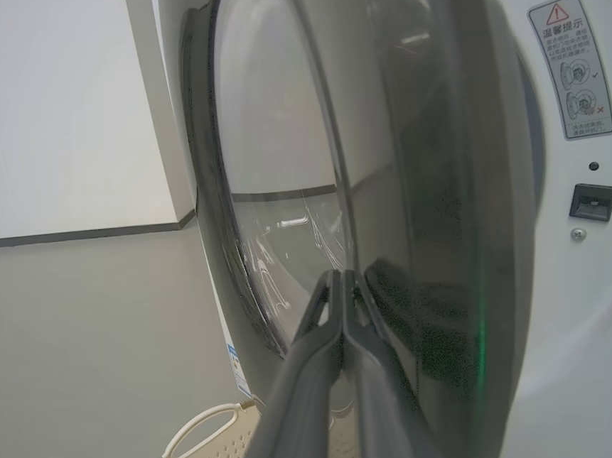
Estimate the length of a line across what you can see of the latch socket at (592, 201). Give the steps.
Actual span ≈ 1.9 cm
Edge pixels: (590, 220), (595, 185)
Apparent span = sqrt((595 - 590)^2 + (220 - 185)^2) = 35 px
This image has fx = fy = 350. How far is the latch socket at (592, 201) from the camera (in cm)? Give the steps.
Distance = focal length * actual span / apparent span = 350 * 1.9 / 35 = 19.0 cm
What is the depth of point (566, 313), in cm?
21.9
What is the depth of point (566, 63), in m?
0.179
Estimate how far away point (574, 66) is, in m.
0.177
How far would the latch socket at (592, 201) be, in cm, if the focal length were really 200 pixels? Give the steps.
Distance = focal length * actual span / apparent span = 200 * 1.9 / 35 = 10.9 cm
